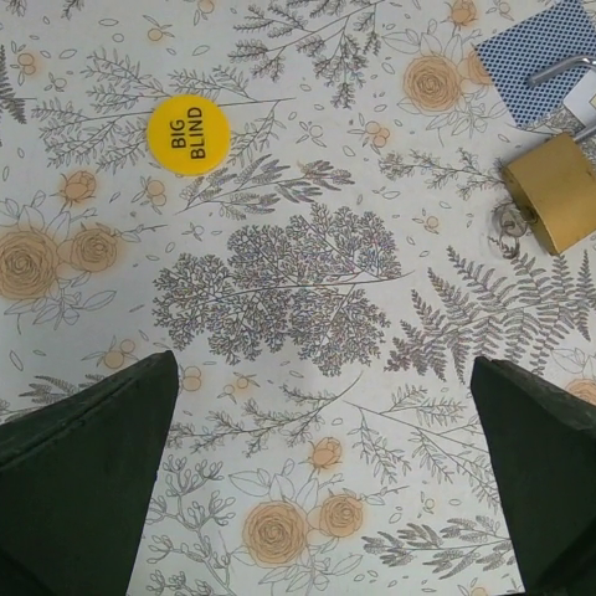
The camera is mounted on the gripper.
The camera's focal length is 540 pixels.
How far forward, along the gripper's axis, is the yellow chip from the tips of the jaws? Roughly is fine. Answer in a sentence.
=> The yellow chip is 211 mm ahead.
Does the TCP fall short of the lock after 300 mm along its heading?
=> no
Is the yellow chip positioned to the left or right of the gripper in this frame? Tell me briefly.
=> Left, I think.
is the lock on the gripper's right side
=> yes
